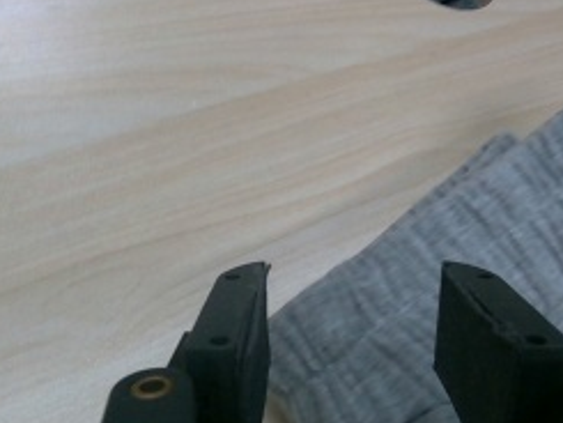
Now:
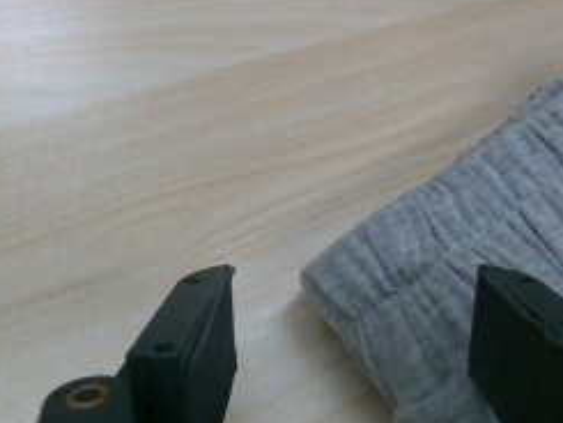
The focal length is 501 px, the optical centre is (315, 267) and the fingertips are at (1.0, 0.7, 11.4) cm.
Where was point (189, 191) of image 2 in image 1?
[143, 247]
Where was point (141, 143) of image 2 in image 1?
[97, 196]
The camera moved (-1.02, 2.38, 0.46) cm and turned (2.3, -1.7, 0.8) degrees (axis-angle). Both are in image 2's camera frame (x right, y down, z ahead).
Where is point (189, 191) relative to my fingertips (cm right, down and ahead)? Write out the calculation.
Same point in image 1: (143, 247)
Lens distortion: small
With the camera's turn undone = (143, 247) rotated by (-2.3, 1.7, -0.8) degrees = (159, 269)
Shift in y = 269 − 191 = 78 px
Pixels from centre = 269 − 267 = 2 px
Depth = (focal length × move down − pixels from centre × move ahead) / shift = (501 × 2.38 − 2 × 0.46) / 78 = (1192.38 − 0.92) / 78 = 1191.46 / 78 = 15.3 cm
Right of the camera = (x − centre x) × depth / focal length = (189 − 315) × 15.3 / 501 = -3.8 cm
Down from the camera = (y − centre y) × depth / focal length = (191 − 267) × 15.3 / 501 = -2.3 cm
Offset = (right, down, depth) − fingertips = (-3.8, -2.3, 15.3) − (1.0, 0.7, 11.4) = (-4.8, -3.0, 3.9) cm
Would closing now pinch that exact spot? no
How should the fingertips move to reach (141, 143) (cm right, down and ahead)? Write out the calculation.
Same point in image 1: (97, 196)
Lens distortion: small
With the camera's turn undone = (97, 196) rotated by (-2.3, 1.7, -0.8) degrees = (115, 220)
Shift in y = 220 − 143 = 77 px
Pixels from centre = 220 − 267 = -47 px
Depth = (focal length × move down − pixels from centre × move ahead) / shift = (501 × 2.38 − (-47) × 0.46) / 77 = (1192.38 − (-21.62)) / 77 = 1214 / 77 = 15.8 cm
Right of the camera = (x − centre x) × depth / focal length = (141 − 315) × 15.8 / 501 = -5.5 cm
Down from the camera = (y − centre y) × depth / focal length = (143 − 267) × 15.8 / 501 = -3.9 cm
Offset = (right, down, depth) − fingertips = (-5.5, -3.9, 15.8) − (1.0, 0.7, 11.4) = (-6.5, -4.6, 4.4) cm
Would closing now pinch that exact spot? no
